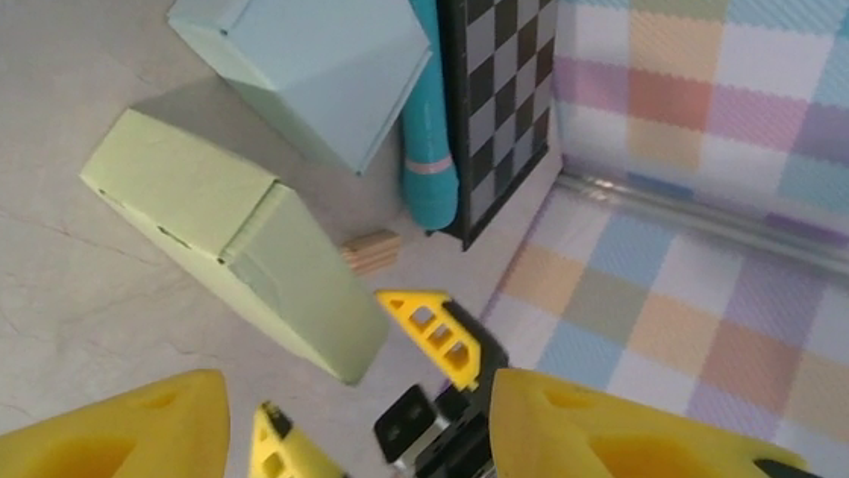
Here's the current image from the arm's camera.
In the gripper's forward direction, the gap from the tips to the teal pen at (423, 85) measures 0.348 meters.
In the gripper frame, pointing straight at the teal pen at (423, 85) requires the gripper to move down.
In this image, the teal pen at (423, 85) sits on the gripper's right.
